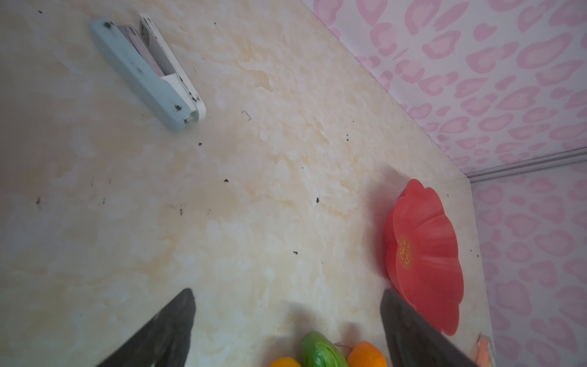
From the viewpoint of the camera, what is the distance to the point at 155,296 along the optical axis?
17.7 centimetres

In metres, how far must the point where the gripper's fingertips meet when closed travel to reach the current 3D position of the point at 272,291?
0.160

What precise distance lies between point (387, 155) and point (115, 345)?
0.496m

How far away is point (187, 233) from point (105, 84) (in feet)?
0.489

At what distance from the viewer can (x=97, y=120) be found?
0.180 metres

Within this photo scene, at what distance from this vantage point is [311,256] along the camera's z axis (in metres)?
0.281

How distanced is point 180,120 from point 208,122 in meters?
0.045

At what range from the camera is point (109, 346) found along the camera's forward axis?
0.511 ft

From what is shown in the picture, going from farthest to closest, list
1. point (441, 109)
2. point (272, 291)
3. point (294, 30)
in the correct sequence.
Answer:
point (441, 109) → point (294, 30) → point (272, 291)

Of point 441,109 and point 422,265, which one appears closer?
point 422,265

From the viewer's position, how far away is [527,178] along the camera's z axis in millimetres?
683

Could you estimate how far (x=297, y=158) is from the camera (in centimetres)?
30.4

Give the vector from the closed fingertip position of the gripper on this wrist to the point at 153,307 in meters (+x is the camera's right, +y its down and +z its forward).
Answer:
(-0.113, 0.048, 0.081)

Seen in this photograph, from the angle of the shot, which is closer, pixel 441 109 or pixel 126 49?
pixel 126 49

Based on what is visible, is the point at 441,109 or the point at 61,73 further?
the point at 441,109

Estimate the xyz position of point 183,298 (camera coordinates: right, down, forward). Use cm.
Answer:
(-4.3, 4.6, 8.7)

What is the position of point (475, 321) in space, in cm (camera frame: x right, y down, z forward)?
(49.2, 33.6, 53.3)

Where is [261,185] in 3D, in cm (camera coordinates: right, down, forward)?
(-3.1, 0.3, 26.0)

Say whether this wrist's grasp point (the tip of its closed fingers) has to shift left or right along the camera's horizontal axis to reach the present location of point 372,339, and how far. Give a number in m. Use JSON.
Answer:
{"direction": "right", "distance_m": 0.133}

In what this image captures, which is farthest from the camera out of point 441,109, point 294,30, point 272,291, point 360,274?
point 441,109

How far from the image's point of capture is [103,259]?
0.164 metres

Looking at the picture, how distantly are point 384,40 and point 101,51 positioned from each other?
1.671ft

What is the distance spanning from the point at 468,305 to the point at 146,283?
722mm

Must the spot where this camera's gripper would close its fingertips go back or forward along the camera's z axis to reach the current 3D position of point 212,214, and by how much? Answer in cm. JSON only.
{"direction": "forward", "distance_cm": 12.4}

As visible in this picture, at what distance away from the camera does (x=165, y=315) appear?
7.7 centimetres

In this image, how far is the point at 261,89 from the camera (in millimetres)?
293

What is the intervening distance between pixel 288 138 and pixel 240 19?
0.573 ft
